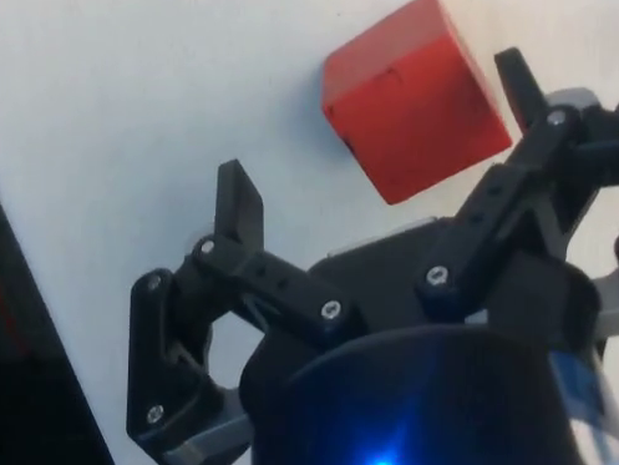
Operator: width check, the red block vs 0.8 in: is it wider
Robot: yes
